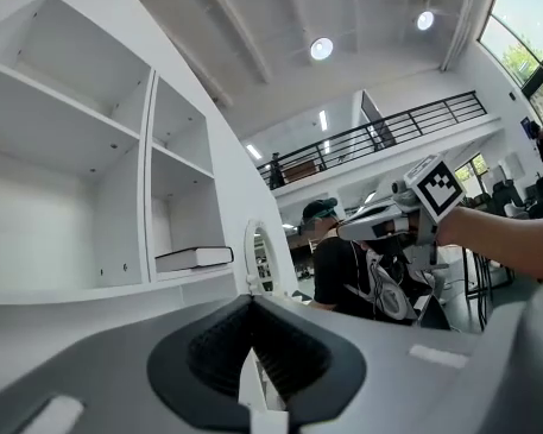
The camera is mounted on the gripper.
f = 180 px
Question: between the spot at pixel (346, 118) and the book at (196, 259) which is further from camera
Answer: the spot at pixel (346, 118)

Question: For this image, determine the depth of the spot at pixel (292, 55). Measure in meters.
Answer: 3.39 meters

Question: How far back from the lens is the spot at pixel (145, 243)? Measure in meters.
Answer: 0.28 meters

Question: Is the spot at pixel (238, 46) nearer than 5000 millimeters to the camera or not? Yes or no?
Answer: yes

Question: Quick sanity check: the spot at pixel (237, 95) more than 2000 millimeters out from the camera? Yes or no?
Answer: yes

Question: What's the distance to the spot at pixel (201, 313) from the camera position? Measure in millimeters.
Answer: 80 millimeters

